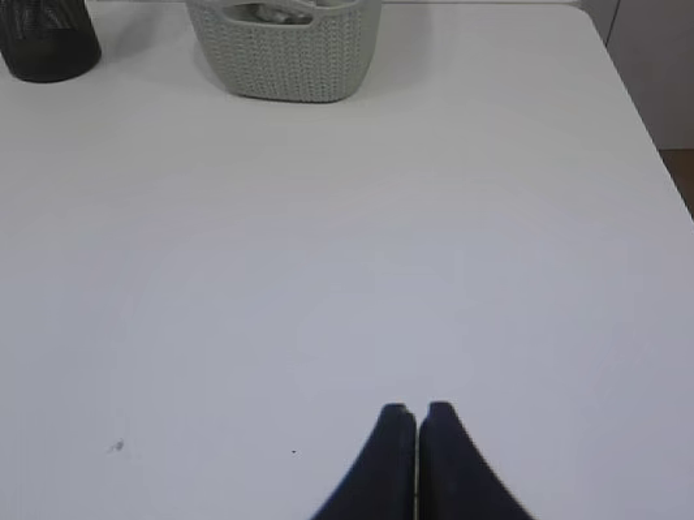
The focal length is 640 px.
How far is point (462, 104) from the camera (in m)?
0.565
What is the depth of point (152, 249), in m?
0.440
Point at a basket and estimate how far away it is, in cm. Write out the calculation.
Position in the image: (310, 57)
Opposite edges: (203, 51), (373, 51)
Size in pixels = 373 - 203 = 170 px
Real size ≈ 13.9 cm
Distance from the camera = focal length · real size / size in pixels = 640 · 13.9 / 170 = 52.3 cm
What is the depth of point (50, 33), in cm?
53.4
